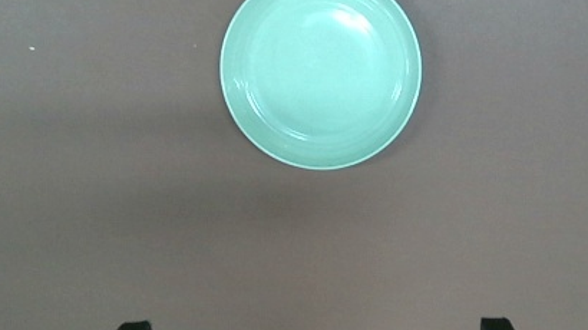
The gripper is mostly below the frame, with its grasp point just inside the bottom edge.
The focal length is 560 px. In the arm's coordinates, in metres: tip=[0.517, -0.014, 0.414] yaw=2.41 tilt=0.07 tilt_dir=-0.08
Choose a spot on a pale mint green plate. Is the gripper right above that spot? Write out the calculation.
Pale mint green plate: at (319, 63)
Going straight down, the gripper lands at: (359, 123)
Offset right in the image: about -0.041 m
Offset up in the image: about 0.060 m
Image right, in the arm's axes = (cos(yaw), sin(yaw)) = (cos(2.41), sin(2.41)) = (-0.744, 0.668)
Image up, in the arm's axes = (-sin(yaw), cos(yaw)) = (-0.668, -0.744)
Move = offset right * image right + offset up * image up = -0.041 * (-0.744, 0.668) + 0.060 * (-0.668, -0.744) = (-0.010, -0.072) m
New position = tip + move = (0.517, -0.014) + (-0.010, -0.072) = (0.507, -0.086) m
Distance to move = sqrt((-0.010)^2 + (-0.072)^2) = 0.073 m
Lined up (within 0.02 m)? 0.073 >= 0.02, so no
